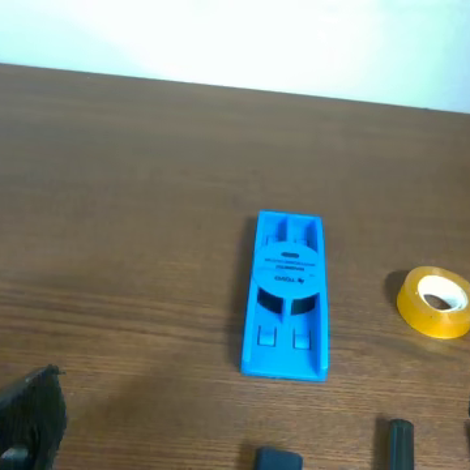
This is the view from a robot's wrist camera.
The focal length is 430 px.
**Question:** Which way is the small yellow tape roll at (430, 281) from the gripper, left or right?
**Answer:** Right

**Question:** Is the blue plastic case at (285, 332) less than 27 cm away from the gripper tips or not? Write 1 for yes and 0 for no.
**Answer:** 1

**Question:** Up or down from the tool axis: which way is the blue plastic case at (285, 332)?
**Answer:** Down

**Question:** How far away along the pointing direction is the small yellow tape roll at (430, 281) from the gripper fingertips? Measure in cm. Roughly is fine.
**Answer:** ~20 cm

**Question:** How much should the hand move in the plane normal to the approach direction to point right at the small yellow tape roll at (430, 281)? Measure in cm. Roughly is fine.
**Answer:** 12 cm to the right and 9 cm down

